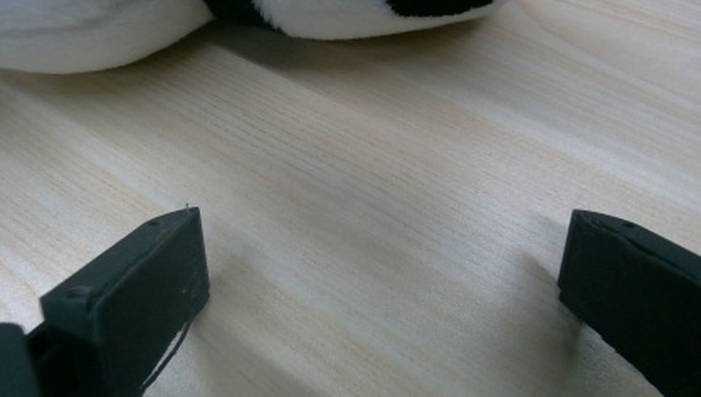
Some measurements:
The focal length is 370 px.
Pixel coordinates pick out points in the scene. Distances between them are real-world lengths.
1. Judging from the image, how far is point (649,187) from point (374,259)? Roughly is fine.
Just about 4 inches.
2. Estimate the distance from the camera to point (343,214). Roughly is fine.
Somewhere near 4 inches.
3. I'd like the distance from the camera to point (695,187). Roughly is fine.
Close to 4 inches.
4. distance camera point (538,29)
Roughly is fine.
That's 6 inches.
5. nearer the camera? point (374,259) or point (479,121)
Closer: point (374,259)
